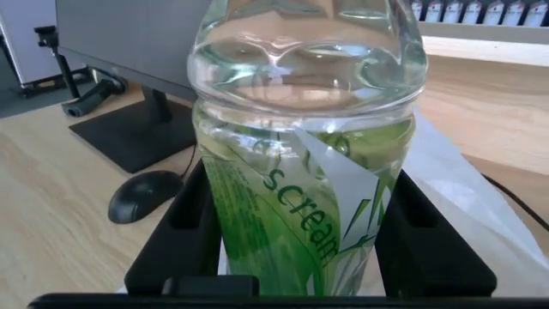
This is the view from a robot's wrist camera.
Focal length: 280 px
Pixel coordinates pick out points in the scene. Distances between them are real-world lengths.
The vector from point (161, 117) to point (509, 87) has a length of 495 mm.
The difference in camera distance, point (13, 129) minus point (96, 58), is 101 mm.
The nearer to the camera, of point (478, 111) and point (76, 273), is point (76, 273).
Point (31, 214) lies at roughly 335 mm from the camera.
Measured in 3D, the distance from point (96, 58) to point (13, 129) is 266 mm.
